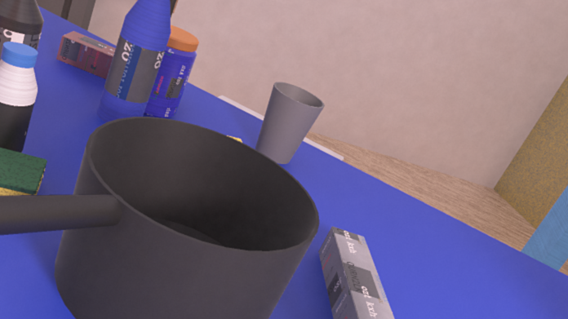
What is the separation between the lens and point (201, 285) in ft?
1.240

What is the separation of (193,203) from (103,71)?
1.265ft

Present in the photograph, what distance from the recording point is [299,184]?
1.675 feet

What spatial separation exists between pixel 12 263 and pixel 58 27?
0.660 meters

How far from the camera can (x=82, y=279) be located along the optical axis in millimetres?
401

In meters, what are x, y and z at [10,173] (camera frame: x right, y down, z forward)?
(-0.250, 0.013, 0.495)

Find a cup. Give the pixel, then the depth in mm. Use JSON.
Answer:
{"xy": [287, 121], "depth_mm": 805}

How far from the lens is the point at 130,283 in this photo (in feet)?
1.245

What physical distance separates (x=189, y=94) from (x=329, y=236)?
436 mm

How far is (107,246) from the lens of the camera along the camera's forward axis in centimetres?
38.0

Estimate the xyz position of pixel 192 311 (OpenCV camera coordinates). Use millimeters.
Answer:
(-66, 108, 388)

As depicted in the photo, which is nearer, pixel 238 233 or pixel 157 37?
pixel 238 233

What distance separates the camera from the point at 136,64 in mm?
693

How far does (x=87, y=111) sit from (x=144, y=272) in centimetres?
42.0

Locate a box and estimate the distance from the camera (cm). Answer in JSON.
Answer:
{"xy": [359, 304], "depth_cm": 51.6}

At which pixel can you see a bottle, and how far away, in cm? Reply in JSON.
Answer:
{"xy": [8, 99], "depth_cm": 50.7}

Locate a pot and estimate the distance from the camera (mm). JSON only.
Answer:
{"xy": [145, 261], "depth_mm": 371}

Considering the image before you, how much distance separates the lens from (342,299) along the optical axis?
54.2cm

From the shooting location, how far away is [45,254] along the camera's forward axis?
46.0 centimetres
